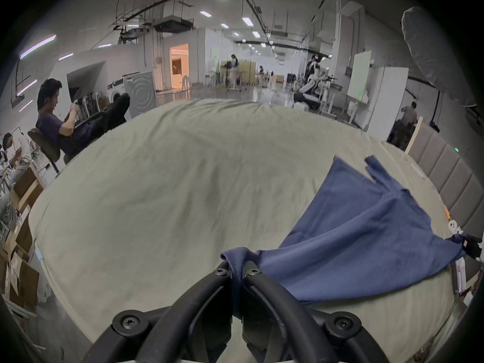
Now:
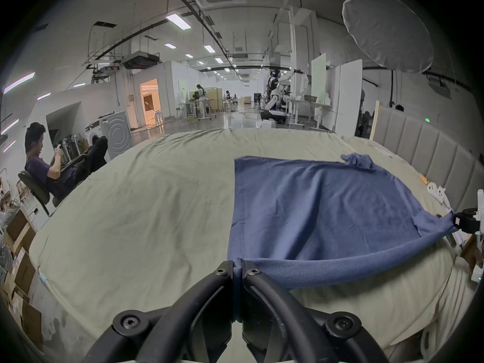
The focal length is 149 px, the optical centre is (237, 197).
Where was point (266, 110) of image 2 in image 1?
[300, 93]
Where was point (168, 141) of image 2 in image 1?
[199, 105]
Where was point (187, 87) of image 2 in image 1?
[219, 56]
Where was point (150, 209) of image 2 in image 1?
[177, 185]
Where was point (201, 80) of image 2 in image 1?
[234, 51]
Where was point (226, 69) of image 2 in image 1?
[262, 44]
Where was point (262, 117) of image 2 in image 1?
[295, 99]
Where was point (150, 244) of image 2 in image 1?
[176, 238]
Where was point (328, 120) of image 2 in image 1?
[362, 118]
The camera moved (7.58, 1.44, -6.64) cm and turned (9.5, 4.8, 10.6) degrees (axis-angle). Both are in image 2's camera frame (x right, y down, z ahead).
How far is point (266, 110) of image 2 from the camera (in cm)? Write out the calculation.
In image 1: (300, 93)
Lens distortion: too large to triangulate
Depth ~ 351.4 cm
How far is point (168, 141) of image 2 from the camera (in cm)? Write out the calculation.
In image 1: (199, 105)
Lens distortion: too large to triangulate
Depth ~ 80.6 cm
